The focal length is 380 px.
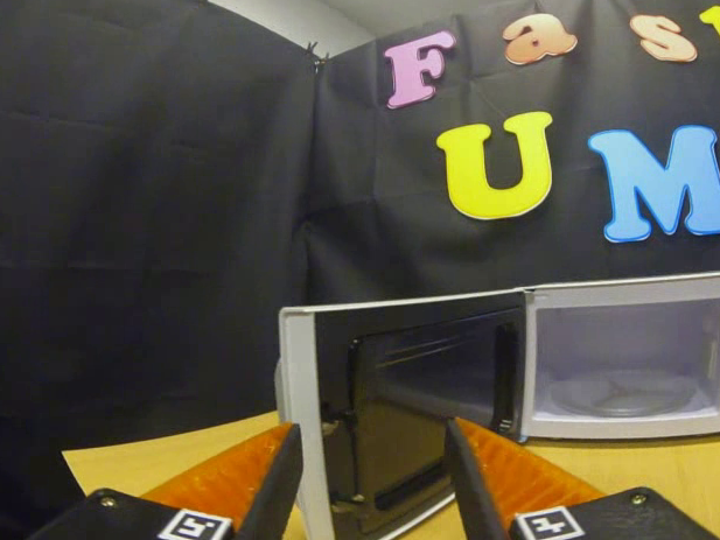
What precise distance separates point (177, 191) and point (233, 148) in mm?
248

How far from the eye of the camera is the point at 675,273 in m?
0.61

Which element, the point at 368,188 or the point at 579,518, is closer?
the point at 579,518

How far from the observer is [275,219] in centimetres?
113.2

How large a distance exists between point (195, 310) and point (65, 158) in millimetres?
565

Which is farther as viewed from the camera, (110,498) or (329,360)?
(329,360)

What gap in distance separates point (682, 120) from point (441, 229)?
0.73 meters

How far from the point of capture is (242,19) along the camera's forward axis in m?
1.08

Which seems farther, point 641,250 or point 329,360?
point 641,250

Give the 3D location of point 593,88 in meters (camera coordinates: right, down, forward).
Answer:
(0.600, -0.551, 0.753)

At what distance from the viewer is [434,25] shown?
1106 millimetres

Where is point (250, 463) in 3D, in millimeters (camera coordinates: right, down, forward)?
(-38, 74, 110)

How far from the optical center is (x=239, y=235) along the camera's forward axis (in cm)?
104.1

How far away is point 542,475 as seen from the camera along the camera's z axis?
0.307 ft

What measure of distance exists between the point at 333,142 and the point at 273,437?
49.23 inches

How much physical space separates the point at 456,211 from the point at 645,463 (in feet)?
2.60

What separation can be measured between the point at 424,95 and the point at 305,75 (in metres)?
0.54

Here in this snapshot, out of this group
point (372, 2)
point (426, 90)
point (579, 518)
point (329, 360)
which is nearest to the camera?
point (579, 518)

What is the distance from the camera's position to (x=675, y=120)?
61.7 cm

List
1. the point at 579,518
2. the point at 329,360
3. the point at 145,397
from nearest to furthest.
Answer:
1. the point at 579,518
2. the point at 329,360
3. the point at 145,397

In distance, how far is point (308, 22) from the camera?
77.03 inches

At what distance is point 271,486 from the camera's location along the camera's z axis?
96 mm

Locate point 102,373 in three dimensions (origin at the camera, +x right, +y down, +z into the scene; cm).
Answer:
(-60.6, 27.3, 71.5)
